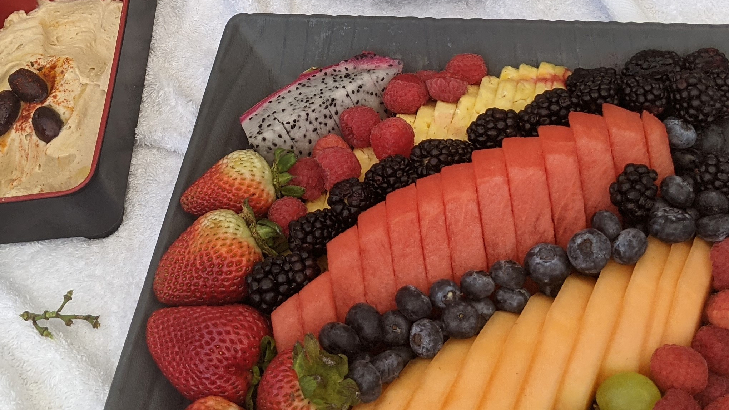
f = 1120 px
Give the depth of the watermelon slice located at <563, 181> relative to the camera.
Approx. 18.7 inches
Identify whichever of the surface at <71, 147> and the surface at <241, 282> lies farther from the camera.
The surface at <71, 147>
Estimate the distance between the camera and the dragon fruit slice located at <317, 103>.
Approx. 21.4 inches
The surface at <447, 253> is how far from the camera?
Approx. 18.6 inches
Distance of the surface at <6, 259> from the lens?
Approx. 22.0 inches
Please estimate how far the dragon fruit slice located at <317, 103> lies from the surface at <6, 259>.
Approx. 6.8 inches
